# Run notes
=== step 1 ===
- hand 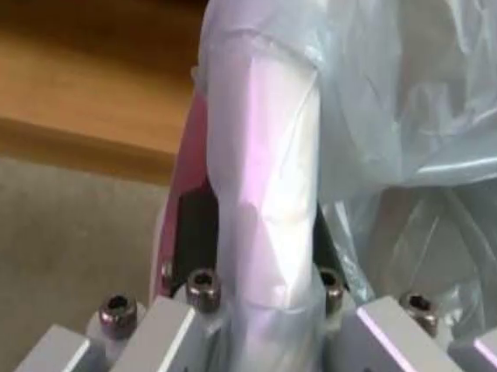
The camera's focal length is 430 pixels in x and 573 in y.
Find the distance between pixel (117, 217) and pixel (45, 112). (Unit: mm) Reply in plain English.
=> A straight line from pixel (117, 217) to pixel (45, 112) would be 121 mm long.
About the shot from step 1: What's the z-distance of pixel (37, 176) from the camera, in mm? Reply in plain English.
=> The image puts pixel (37, 176) at a depth of 457 mm.
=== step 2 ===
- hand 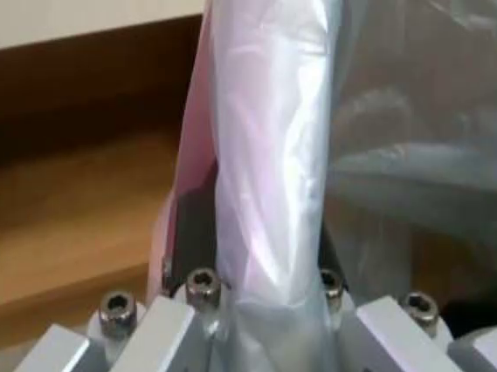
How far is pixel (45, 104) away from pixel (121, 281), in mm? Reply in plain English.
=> The vector from pixel (45, 104) to pixel (121, 281) has a length of 306 mm.
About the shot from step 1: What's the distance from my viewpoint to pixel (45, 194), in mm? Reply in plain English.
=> Relative to the camera, pixel (45, 194) sits at a depth of 453 mm.
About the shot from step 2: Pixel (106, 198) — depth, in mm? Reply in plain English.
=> The depth of pixel (106, 198) is 533 mm.
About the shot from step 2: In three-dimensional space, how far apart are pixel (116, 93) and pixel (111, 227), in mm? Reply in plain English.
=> A straight line from pixel (116, 93) to pixel (111, 227) would be 242 mm long.
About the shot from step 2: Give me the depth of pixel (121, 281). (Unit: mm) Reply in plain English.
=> Pixel (121, 281) has a depth from the camera of 475 mm.
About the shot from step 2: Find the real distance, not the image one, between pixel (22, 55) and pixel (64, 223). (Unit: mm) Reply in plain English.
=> Pixel (64, 223) lies at a distance from pixel (22, 55) of about 235 mm.
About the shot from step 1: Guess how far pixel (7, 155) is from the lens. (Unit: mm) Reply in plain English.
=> Looking through the camera, pixel (7, 155) is about 448 mm away.
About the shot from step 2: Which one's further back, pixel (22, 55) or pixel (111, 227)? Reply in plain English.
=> Of pixel (22, 55) and pixel (111, 227), the more distant from the viewpoint is pixel (22, 55).
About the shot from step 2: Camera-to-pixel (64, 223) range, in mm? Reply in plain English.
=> Pixel (64, 223) lies at roughly 502 mm from the camera.
